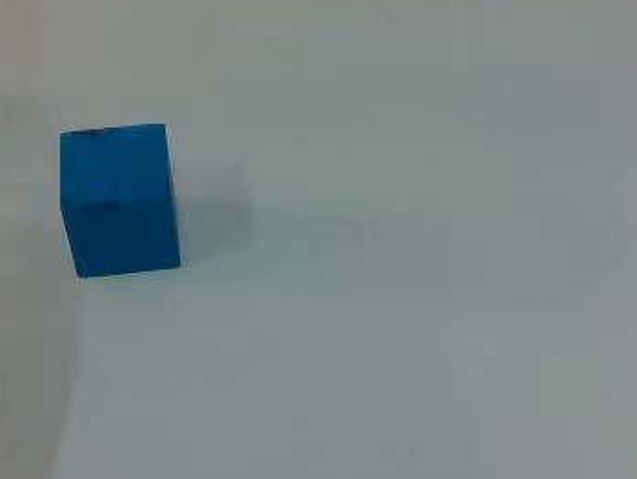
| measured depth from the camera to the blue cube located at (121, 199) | 49.3cm |
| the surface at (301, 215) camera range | 55.3cm |
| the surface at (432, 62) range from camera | 63.9cm |
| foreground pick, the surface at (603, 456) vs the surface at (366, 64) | The surface at (603, 456) |
